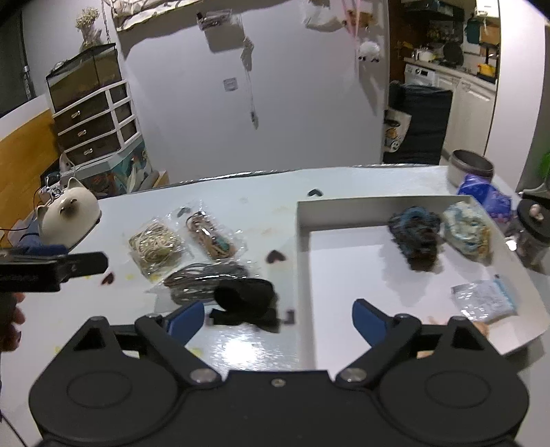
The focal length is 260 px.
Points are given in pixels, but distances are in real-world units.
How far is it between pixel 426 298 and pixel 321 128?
0.966 m

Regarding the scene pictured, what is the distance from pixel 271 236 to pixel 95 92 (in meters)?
0.944

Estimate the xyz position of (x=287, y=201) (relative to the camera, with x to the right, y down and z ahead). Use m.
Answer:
(0.014, -0.070, 0.471)

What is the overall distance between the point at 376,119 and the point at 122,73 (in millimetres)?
1196

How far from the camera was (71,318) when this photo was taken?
306 millimetres

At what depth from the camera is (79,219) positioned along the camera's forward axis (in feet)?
1.455

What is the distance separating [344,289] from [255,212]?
0.721 ft

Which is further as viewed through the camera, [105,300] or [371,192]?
[371,192]

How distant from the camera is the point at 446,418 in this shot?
0.035 m

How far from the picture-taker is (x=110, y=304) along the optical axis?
1.077 feet

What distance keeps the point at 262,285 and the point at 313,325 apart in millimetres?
77

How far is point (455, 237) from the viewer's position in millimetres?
325

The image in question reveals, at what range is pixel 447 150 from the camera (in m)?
1.990

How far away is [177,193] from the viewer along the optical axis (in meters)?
0.539

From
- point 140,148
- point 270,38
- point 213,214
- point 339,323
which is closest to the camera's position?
point 339,323

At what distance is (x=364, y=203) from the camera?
14.88 inches

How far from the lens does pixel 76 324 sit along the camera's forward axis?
11.72 inches

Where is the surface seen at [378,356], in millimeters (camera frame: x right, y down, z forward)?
(28, 33, 63)

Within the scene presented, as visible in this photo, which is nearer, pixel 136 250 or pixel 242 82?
pixel 136 250

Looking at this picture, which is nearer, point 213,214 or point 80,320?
point 80,320

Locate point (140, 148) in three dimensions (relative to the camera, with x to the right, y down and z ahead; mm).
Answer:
(-671, -436, 1039)

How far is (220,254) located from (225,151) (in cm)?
89.2

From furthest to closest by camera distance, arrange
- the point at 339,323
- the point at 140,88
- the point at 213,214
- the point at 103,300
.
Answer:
the point at 140,88 → the point at 213,214 → the point at 103,300 → the point at 339,323
